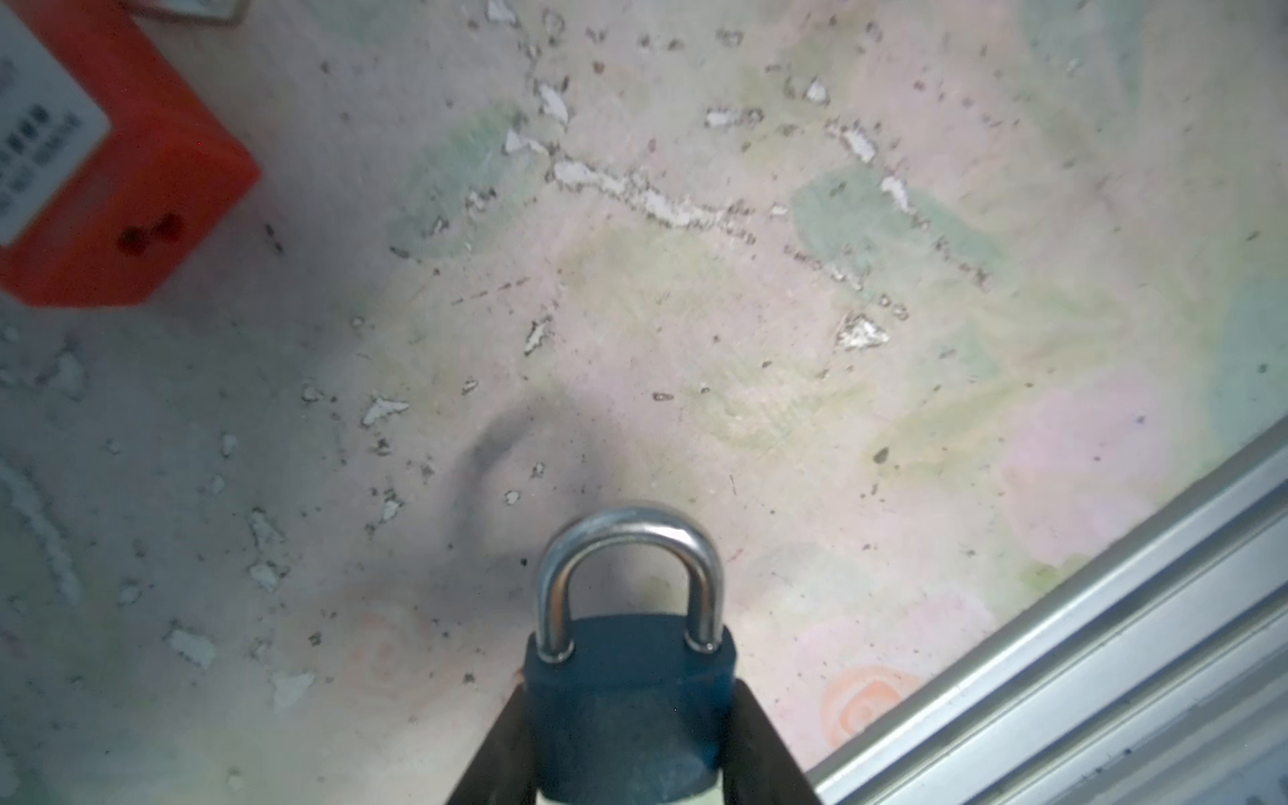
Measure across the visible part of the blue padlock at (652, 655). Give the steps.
Physical span ~ 3.7 cm
Edge pixels: (526, 655), (735, 655)
Apparent span = 735 - 526 = 209 px
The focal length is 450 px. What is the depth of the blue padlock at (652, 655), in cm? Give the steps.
Distance = focal length * physical span / apparent span = 450 * 3.7 / 209 = 8.0 cm
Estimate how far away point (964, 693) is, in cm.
13.1
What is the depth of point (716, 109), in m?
0.088
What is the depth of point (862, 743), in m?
0.134
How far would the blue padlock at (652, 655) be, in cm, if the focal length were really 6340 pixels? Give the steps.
Distance = focal length * physical span / apparent span = 6340 * 3.7 / 209 = 112.2 cm
